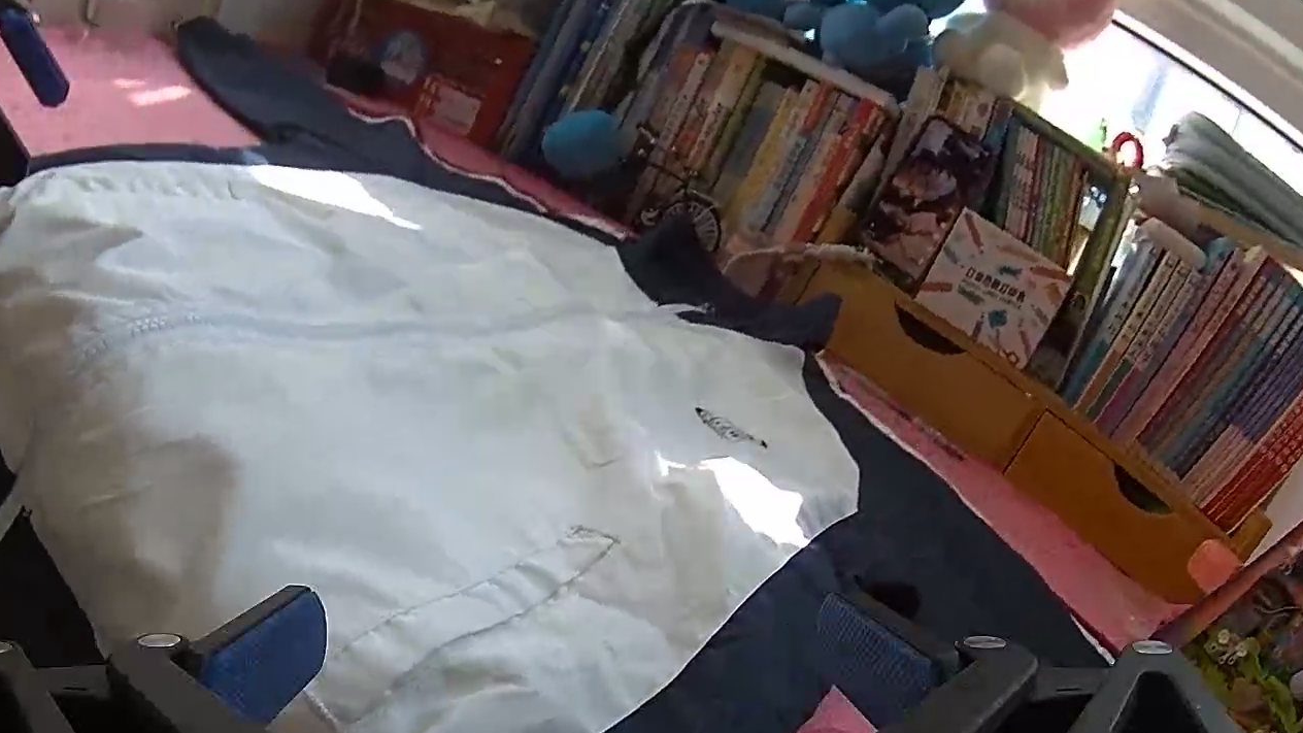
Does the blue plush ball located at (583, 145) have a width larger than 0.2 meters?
No

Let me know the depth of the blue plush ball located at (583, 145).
0.738 meters.

